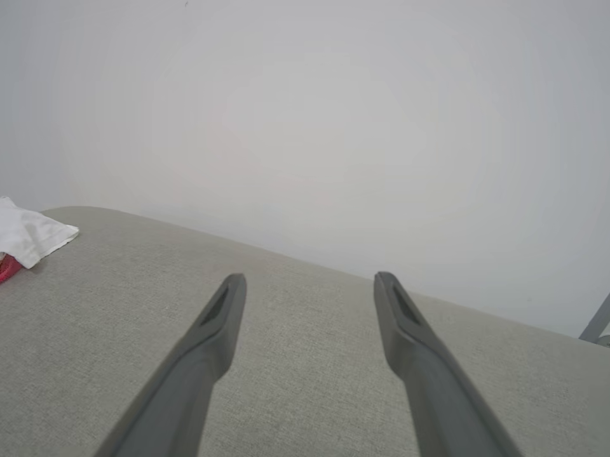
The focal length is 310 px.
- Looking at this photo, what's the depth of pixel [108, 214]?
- Its depth is about 55.1 cm.
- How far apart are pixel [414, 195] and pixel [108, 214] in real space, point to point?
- Around 53.5 cm.
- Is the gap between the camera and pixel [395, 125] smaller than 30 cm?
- no
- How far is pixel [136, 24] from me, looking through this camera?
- The depth is 52.1 cm.
